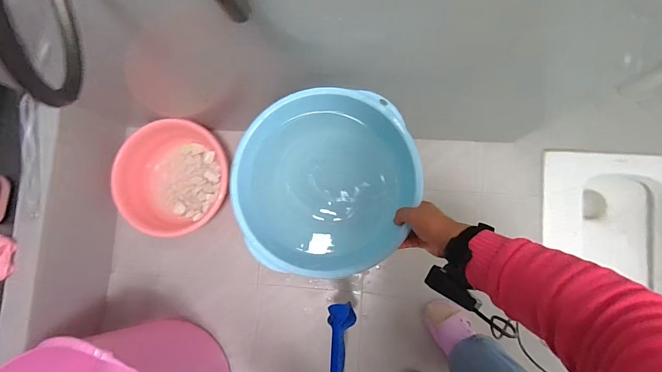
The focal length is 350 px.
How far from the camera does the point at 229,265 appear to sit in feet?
3.326

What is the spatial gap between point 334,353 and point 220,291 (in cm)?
46.0

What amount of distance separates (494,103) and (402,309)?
2.050 feet

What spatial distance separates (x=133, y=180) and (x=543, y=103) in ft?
3.812

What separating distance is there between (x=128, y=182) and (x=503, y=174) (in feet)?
3.462

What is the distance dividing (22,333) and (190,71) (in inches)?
30.87

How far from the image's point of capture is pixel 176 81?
1044 mm

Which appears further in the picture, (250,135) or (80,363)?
(80,363)

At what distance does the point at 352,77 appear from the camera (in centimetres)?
101.5

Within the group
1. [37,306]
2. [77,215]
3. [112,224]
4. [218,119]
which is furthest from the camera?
[218,119]

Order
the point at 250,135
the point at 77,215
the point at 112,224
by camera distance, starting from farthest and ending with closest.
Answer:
the point at 112,224 → the point at 77,215 → the point at 250,135

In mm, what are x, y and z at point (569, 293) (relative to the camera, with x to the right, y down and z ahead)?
(205, 92, 298)

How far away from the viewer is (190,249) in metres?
0.998

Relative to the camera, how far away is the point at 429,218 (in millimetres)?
476

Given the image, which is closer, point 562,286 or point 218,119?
point 562,286

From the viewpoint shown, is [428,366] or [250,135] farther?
[428,366]

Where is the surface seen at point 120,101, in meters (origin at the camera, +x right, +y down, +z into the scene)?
(-0.596, -0.238, 0.978)

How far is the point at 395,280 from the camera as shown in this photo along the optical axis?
95.1cm

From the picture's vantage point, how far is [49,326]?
870 mm

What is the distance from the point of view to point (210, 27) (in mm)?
995

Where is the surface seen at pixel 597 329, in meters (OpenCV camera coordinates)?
(0.206, 0.111, 0.268)

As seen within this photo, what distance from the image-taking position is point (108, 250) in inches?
40.23

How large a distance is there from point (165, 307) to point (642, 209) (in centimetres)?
149.1
